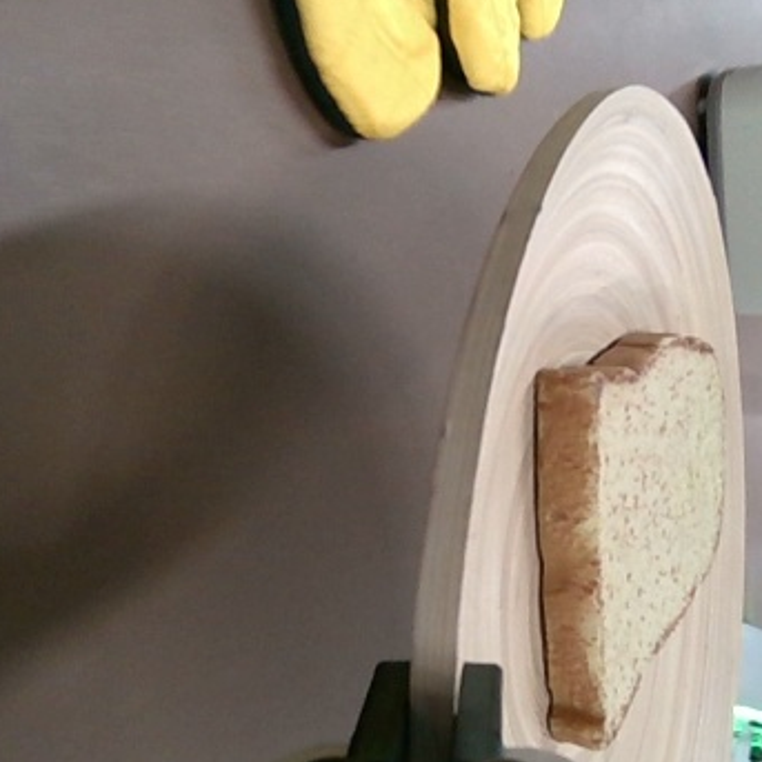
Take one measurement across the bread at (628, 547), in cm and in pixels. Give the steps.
Actual size ≈ 11.0 cm
Opposite edges: (628, 336), (628, 707)
Size in pixels = 707 − 336 = 371 px
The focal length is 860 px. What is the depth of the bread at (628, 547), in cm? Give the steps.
Depth = focal length × actual size ÷ size in pixels = 860 × 11.0 ÷ 371 = 25.5 cm
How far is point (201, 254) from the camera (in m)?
0.276
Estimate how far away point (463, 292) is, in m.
0.430
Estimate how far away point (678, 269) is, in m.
0.297
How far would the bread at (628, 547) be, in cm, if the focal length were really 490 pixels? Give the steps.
Depth = focal length × actual size ÷ size in pixels = 490 × 11.0 ÷ 371 = 14.5 cm
